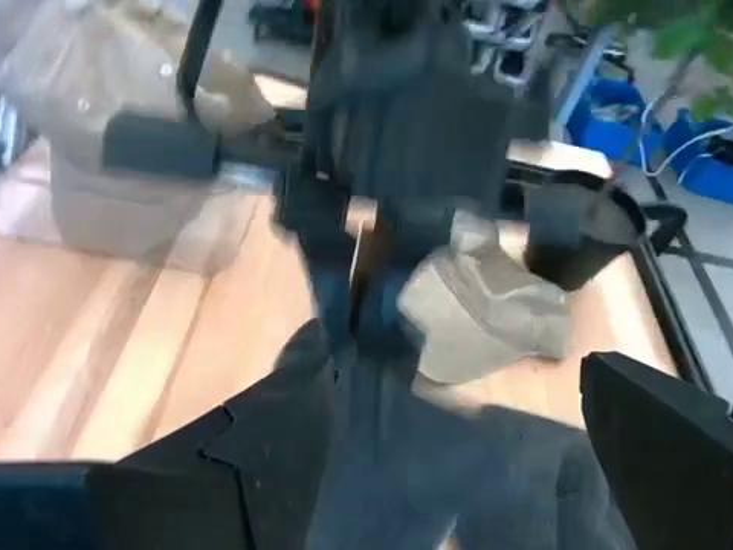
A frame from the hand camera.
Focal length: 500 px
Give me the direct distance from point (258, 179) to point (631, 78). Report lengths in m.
Best guess: 3.571 meters.
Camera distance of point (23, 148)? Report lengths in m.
I'd say 0.548 meters.
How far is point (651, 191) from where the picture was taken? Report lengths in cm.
It's roughly 231.6 centimeters from the lens.
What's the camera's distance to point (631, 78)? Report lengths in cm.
That's 304.1 centimeters.
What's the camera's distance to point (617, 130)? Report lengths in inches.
Point (617, 130) sits about 94.6 inches away.
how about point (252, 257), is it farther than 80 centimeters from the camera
No
